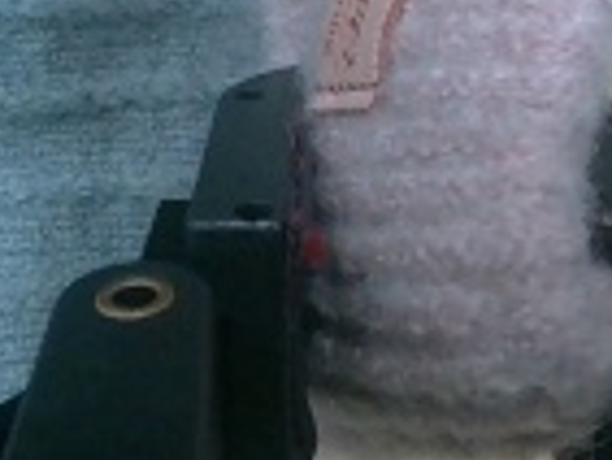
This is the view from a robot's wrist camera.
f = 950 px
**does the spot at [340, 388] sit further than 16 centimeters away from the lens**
no

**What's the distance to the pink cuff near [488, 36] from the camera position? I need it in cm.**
8.8 centimeters

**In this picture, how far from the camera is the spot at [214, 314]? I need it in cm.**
7.1 centimeters

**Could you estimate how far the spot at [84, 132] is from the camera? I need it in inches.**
4.7 inches

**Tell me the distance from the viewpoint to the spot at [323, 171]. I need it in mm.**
92 millimeters

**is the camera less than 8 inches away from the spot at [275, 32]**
yes

